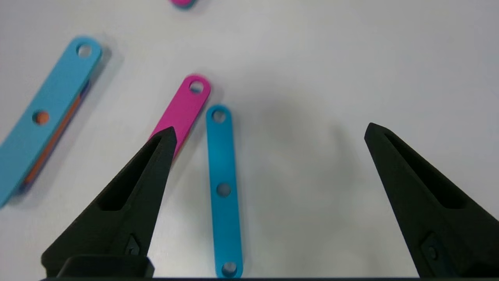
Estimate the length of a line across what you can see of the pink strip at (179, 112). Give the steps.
True size ≈ 2.0 cm
Endpoints: (168, 106), (194, 121)
Size in the image = √((194 − 168)² + (121 − 106)²) = 30 px
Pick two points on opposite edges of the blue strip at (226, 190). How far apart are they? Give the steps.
True size ≈ 1.8 cm
Endpoints: (210, 192), (237, 190)
Size in the image = √((237 − 210)² + (192 − 190)²) = 27 px
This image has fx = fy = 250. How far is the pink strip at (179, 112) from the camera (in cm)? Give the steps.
Distance from the camera = focal length × true size ÷ size in the image = 250 × 2.0 ÷ 30 = 16.7 cm
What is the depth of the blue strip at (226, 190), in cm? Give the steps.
Distance from the camera = focal length × true size ÷ size in the image = 250 × 1.8 ÷ 27 = 16.7 cm
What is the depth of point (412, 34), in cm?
22.1
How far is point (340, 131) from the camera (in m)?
0.19
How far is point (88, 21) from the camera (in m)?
0.18
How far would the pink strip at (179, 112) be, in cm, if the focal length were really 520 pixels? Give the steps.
Distance from the camera = focal length × true size ÷ size in the image = 520 × 2.0 ÷ 30 = 34.7 cm
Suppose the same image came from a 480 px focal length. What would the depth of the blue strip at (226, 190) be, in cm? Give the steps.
Distance from the camera = focal length × true size ÷ size in the image = 480 × 1.8 ÷ 27 = 32.0 cm
